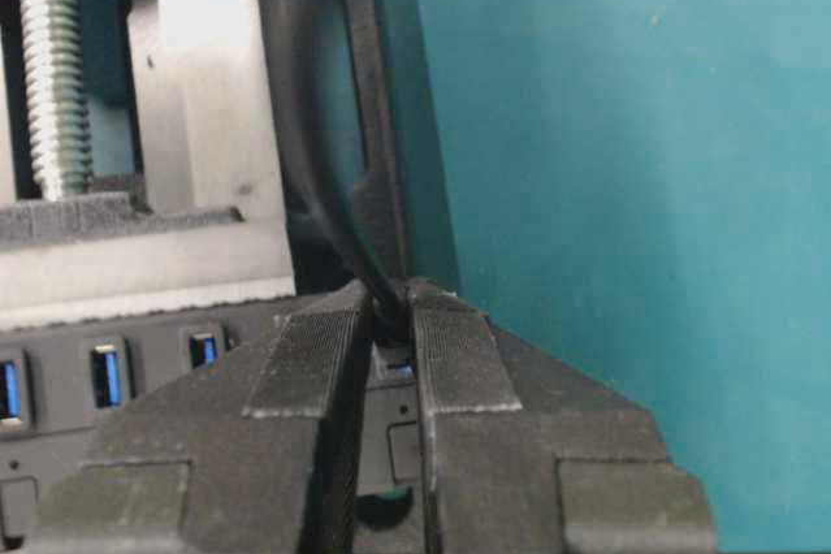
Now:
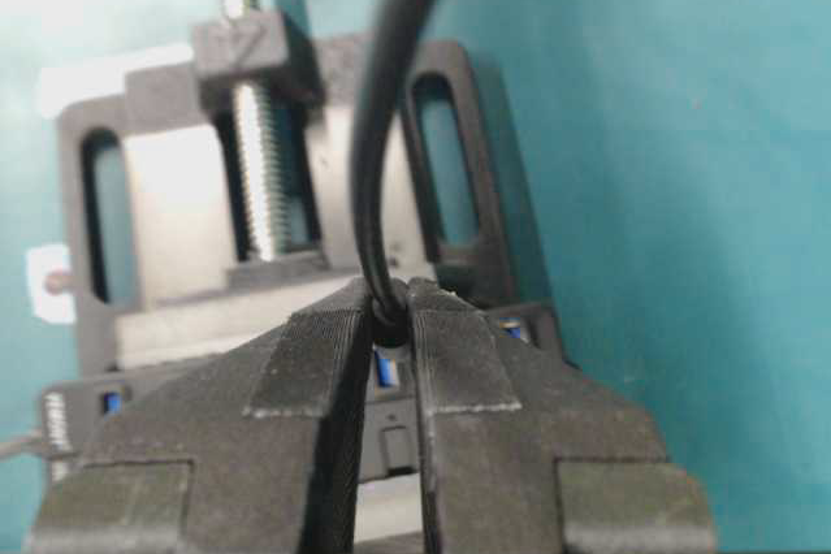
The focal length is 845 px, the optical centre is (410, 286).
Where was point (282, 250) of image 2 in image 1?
[74, 186]
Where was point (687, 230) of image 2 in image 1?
[634, 186]
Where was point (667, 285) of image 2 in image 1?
[604, 256]
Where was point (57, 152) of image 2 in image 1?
out of view
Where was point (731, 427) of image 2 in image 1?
[670, 439]
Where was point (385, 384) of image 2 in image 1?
hidden
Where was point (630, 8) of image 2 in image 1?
out of view
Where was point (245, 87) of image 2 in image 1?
out of view
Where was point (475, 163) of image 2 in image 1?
[365, 80]
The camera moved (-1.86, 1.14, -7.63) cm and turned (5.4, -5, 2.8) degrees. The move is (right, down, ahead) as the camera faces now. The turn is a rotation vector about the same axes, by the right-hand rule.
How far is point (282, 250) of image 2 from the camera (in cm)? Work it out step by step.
Same point in image 1: (74, 186)
Lens distortion: small
With the camera's turn undone = (74, 186) rotated by (-5.4, 5, -2.8) degrees = (156, 282)
Shift in x = 156 − 282 = -126 px
Pixels from centre = 156 − 410 = -254 px
Depth = (focal length × move right − pixels from centre × move ahead) ÷ shift = (845 × (-1.86) − (-254) × (-7.63)) ÷ (-126) = (-1571.7 − 1938.02) ÷ (-126) = -3509.72 ÷ (-126) = 27.9 cm
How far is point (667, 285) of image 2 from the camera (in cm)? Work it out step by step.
Same point in image 1: (604, 256)
Lens distortion: small
With the camera's turn undone = (604, 256) rotated by (-5.4, 5, -2.8) degrees = (684, 324)
Shift in y = 324 − 285 = 39 px
Pixels from centre = 324 − 286 = 38 px
Depth = (focal length × move down − pixels from centre × move ahead) ÷ shift = (845 × 1.14 − 38 × (-7.63)) ÷ 39 = (963.3 − (-289.94)) ÷ 39 = 1253.24 ÷ 39 = 32.1 cm
